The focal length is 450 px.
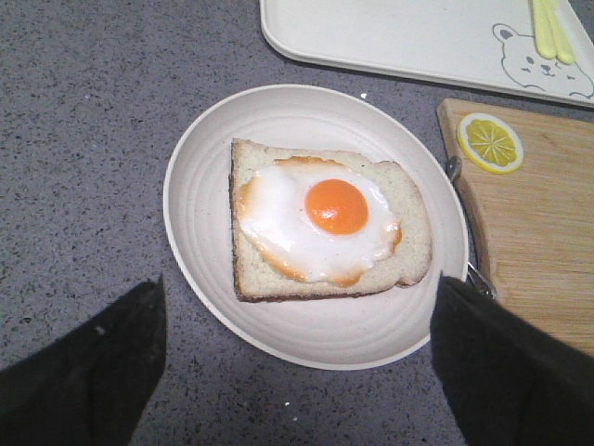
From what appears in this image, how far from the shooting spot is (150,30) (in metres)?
0.35

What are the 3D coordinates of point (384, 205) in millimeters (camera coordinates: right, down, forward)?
(58, 2, 303)

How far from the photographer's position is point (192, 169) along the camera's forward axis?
287mm

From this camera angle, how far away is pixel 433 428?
26.1 centimetres

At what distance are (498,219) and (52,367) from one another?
0.32 meters

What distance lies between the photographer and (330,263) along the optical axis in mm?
271

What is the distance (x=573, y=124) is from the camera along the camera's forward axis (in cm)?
42.1

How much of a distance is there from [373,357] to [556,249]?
17.8 centimetres

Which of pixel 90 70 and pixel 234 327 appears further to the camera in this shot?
pixel 90 70

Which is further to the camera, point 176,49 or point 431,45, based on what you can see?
point 431,45

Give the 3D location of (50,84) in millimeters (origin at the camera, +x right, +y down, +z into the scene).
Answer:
(-163, -78, 303)

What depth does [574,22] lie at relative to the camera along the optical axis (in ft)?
1.74

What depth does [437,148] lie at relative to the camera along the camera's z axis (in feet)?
1.24

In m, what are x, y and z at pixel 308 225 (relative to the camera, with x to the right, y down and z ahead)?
(0.007, 0.014, 0.276)

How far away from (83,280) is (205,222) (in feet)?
0.24

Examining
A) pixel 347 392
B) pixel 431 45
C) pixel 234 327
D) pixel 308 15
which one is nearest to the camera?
pixel 234 327

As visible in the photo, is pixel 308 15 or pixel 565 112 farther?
pixel 565 112

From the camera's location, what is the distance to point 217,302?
249 mm

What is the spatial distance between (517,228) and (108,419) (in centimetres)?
32.4

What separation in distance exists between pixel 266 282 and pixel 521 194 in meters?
0.22

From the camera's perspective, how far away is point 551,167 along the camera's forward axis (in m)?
0.39

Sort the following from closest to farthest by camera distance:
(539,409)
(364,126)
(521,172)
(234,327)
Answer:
(539,409) → (234,327) → (364,126) → (521,172)

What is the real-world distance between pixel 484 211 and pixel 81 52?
31.1 centimetres
